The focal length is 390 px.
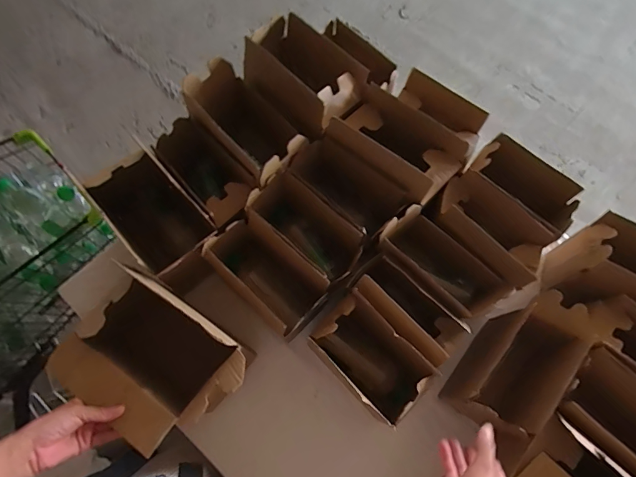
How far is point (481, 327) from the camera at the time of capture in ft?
2.59

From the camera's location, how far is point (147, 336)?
843 mm

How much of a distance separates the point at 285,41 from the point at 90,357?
2.360 ft

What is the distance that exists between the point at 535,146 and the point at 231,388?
5.921ft

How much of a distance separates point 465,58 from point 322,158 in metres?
1.72

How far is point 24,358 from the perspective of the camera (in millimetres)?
1015

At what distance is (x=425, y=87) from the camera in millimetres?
791

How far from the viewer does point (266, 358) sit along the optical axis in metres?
0.76

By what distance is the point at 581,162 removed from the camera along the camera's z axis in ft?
5.99

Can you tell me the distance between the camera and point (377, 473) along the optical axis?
723 millimetres

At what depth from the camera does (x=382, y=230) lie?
68.3cm

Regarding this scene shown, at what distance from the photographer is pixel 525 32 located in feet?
6.63

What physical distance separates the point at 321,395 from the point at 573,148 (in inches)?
69.87

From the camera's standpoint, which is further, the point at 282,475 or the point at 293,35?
the point at 293,35

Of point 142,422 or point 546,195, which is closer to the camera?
point 142,422

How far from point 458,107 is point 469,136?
0.215 feet

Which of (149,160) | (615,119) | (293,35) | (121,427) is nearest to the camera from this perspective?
(121,427)

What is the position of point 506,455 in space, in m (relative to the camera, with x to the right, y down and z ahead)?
(0.275, 0.317, 0.568)

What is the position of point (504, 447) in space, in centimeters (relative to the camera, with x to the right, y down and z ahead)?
(27.4, 30.8, 57.2)

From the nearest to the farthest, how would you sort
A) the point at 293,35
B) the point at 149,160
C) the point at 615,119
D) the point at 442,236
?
1. the point at 149,160
2. the point at 442,236
3. the point at 293,35
4. the point at 615,119

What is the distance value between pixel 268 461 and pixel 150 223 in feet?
1.67

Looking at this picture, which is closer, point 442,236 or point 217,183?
point 442,236

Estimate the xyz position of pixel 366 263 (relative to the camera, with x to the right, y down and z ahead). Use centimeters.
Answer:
(8.8, 4.5, 70.6)
